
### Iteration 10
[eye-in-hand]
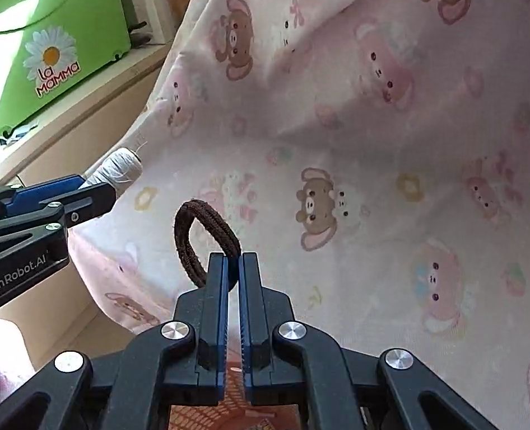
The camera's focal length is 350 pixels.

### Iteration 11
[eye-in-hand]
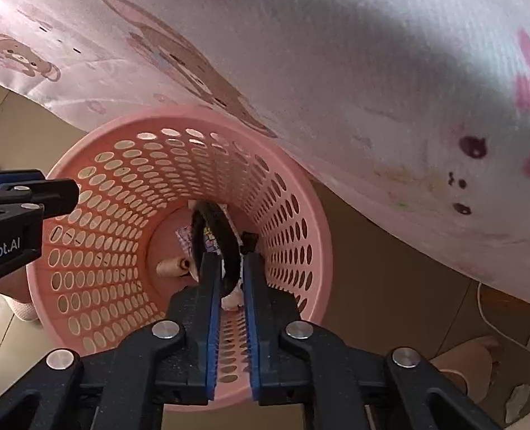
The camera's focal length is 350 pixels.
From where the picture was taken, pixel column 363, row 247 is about 45.9 centimetres away.
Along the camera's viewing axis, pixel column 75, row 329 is 25.7 centimetres out.
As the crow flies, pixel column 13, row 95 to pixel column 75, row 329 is 48.6 centimetres.
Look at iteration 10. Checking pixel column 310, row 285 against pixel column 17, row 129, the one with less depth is pixel column 310, row 285.
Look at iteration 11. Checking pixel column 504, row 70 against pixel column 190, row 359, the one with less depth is pixel column 504, row 70.
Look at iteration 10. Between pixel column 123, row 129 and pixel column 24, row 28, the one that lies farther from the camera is pixel column 123, row 129.
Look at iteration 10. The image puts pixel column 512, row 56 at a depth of 20.8 centimetres.
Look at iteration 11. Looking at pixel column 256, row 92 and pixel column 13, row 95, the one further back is pixel column 13, row 95.
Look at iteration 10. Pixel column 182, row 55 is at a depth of 37.6 centimetres.
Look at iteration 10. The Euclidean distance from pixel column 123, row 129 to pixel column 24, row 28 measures 28.6 centimetres.
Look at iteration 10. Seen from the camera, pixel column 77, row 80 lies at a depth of 54.7 centimetres.
